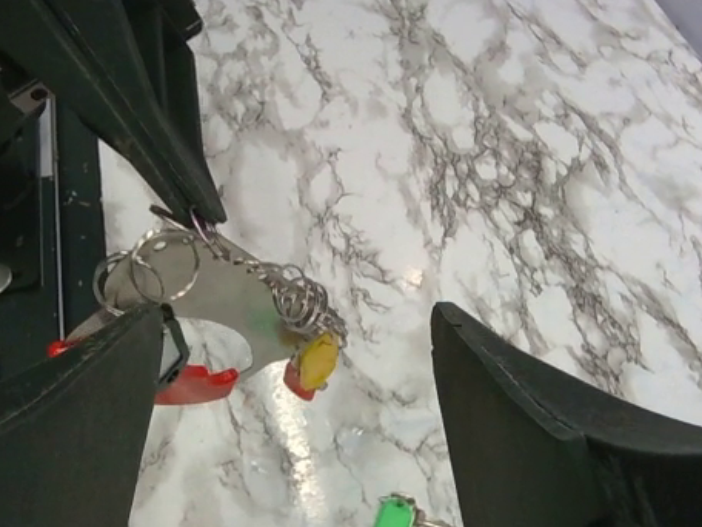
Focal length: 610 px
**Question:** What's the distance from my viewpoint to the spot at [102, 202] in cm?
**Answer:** 50.8 cm

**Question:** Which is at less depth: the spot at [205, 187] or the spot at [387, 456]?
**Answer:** The spot at [205, 187]

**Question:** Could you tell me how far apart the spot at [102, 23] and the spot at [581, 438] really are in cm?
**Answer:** 16.6 cm

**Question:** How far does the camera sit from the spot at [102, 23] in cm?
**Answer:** 16.9 cm

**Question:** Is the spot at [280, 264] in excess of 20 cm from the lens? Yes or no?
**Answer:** Yes

